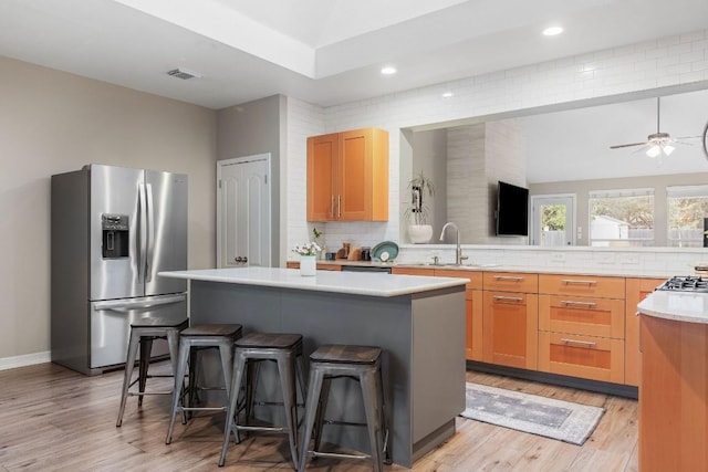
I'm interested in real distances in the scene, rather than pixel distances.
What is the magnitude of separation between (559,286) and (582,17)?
1.92m

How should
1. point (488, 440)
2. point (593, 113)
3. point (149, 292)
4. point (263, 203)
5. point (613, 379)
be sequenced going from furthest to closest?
point (593, 113) → point (263, 203) → point (149, 292) → point (613, 379) → point (488, 440)

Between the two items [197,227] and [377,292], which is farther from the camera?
[197,227]

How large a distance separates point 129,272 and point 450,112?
3.32m

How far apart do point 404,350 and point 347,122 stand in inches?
143

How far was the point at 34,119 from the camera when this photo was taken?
4480mm

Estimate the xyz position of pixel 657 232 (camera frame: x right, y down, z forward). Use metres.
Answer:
(5.63, -0.06, 9.25)

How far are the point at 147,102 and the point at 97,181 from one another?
4.86 ft

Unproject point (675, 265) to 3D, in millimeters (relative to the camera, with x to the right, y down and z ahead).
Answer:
(2449, 228, 3805)

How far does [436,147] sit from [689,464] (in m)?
5.34

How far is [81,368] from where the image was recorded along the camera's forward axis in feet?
13.8

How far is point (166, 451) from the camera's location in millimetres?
2695

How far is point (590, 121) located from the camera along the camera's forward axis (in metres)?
8.26

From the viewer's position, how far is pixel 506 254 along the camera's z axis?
4.60 m

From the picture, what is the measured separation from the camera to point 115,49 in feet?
13.4

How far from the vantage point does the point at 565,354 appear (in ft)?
12.3

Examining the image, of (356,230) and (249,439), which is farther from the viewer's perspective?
(356,230)

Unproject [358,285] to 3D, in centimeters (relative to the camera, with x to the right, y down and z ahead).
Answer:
(3, 26, 256)

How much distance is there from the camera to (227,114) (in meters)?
5.89

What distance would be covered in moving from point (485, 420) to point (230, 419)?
158 cm

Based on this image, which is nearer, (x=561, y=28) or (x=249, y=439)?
(x=249, y=439)

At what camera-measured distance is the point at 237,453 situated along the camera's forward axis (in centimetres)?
267

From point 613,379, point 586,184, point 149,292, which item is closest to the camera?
point 613,379
